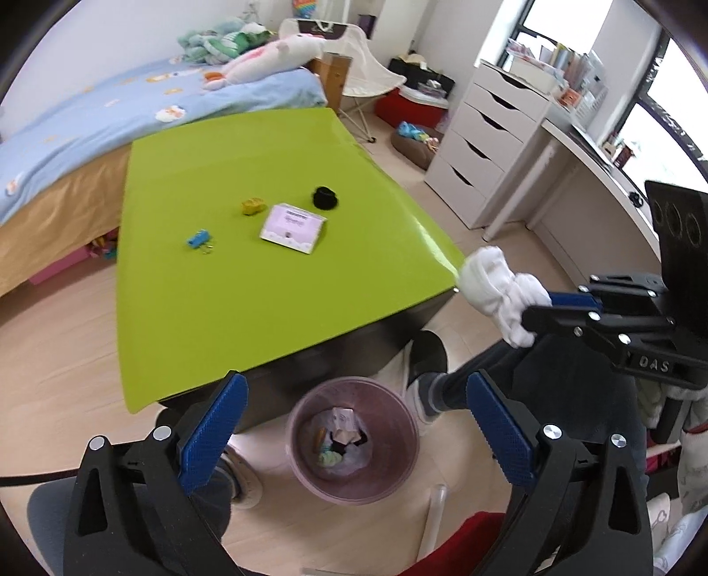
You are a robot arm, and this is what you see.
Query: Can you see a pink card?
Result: yes
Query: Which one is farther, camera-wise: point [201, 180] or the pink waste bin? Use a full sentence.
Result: Between point [201, 180] and the pink waste bin, the object deeper in the scene is the pink waste bin.
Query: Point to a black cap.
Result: [325, 198]
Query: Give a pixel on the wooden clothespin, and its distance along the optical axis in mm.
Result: I can't spot any wooden clothespin.
